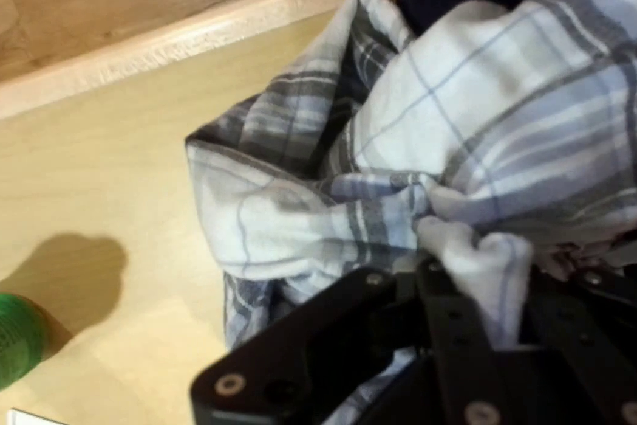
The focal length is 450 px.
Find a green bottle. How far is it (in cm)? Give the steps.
Pixel: (11, 343)
Endpoints: (16, 295), (16, 381)
Apparent size = 381 − 295 = 86 px
True size ≈ 6.0 cm
Distance from the camera = focal length × true size / apparent size = 450 × 6.0 / 86 = 31.4 cm
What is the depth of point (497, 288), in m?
0.113
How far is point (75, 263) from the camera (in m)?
0.326
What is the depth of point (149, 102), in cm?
28.9
